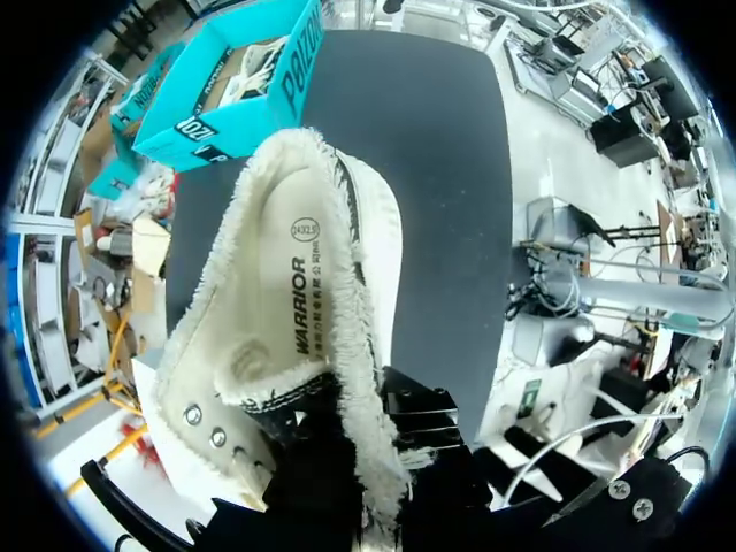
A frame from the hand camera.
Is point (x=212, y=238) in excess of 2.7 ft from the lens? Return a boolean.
false
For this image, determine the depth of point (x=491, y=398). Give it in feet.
4.0 ft
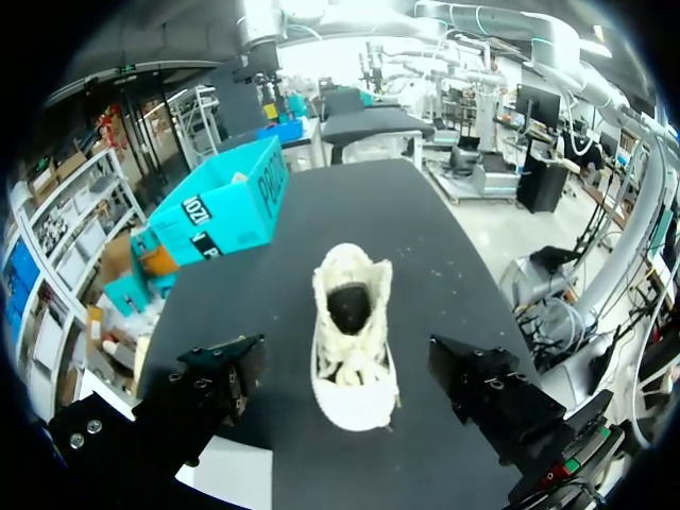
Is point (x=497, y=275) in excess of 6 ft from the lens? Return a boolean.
false
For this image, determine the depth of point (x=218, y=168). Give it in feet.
2.2 ft
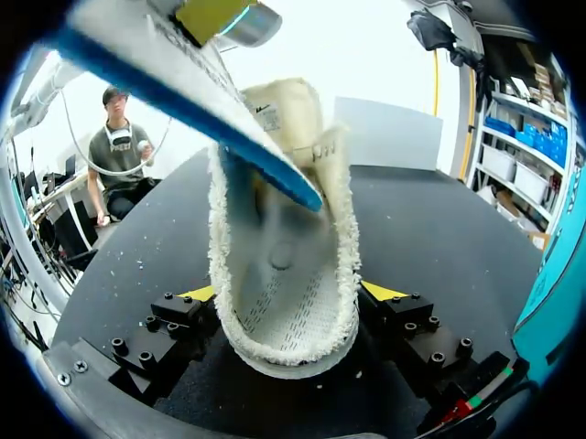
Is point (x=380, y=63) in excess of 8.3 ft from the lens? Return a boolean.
false
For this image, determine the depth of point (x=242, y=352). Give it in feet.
0.2 ft
